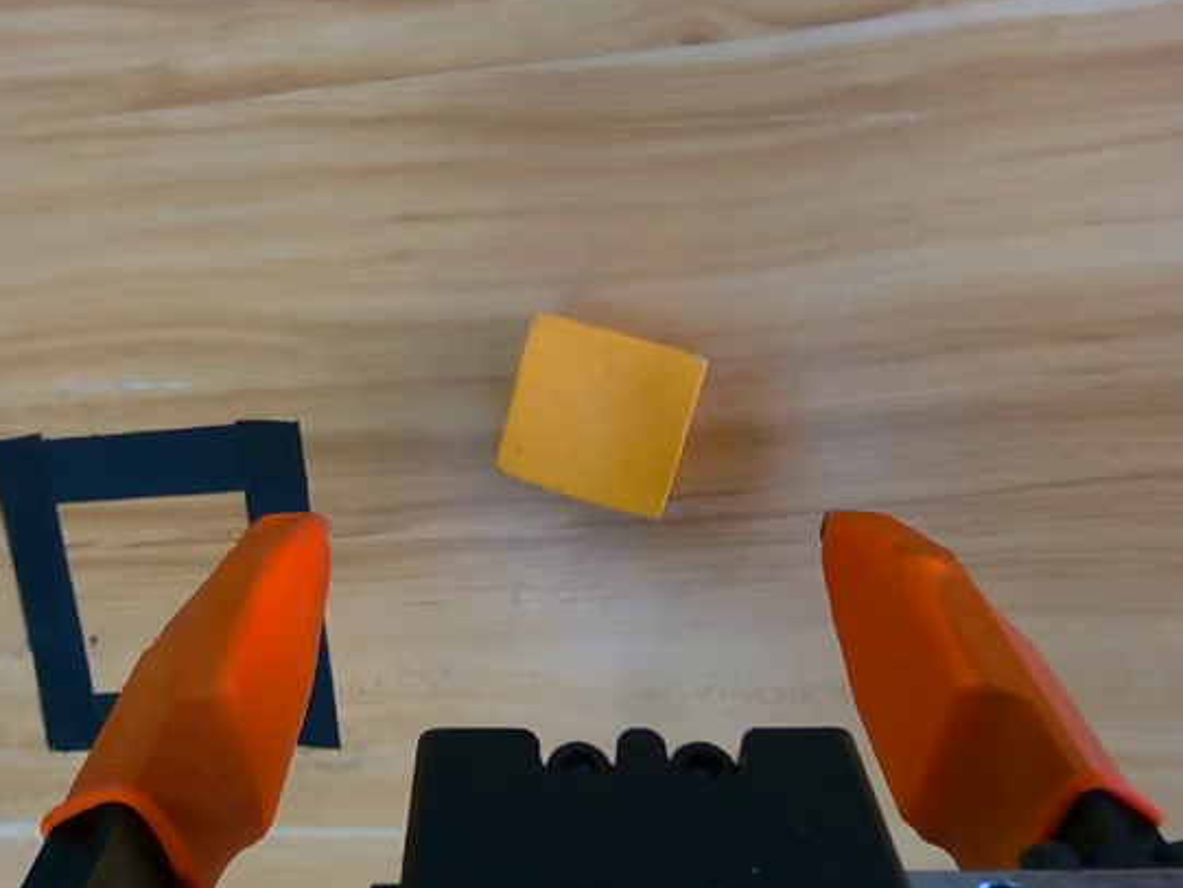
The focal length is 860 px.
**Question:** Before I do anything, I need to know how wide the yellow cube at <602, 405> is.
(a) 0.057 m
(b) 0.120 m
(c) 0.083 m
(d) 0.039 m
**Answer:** (d)

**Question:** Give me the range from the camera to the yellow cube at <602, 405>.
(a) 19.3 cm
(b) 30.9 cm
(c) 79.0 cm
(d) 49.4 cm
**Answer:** (a)

